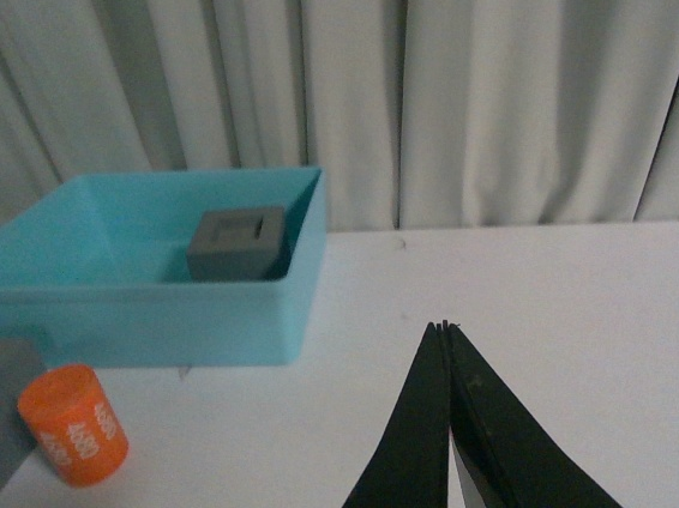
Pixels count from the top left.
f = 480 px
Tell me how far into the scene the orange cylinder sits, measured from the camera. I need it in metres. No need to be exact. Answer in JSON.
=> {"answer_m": 0.32}
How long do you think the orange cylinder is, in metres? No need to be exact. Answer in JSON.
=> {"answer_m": 0.09}
